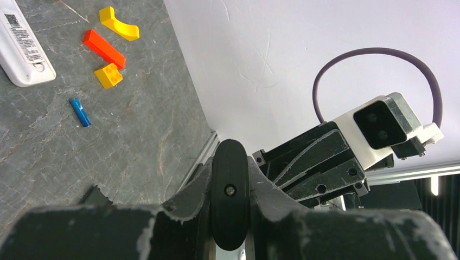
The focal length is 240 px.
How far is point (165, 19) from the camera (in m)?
0.666
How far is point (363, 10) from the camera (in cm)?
63.9
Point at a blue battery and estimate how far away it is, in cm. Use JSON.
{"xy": [75, 103], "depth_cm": 32.8}
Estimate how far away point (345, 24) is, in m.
0.660
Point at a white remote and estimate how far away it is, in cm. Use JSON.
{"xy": [24, 62], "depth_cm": 25.9}
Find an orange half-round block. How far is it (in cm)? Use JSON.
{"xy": [109, 76], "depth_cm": 38.2}
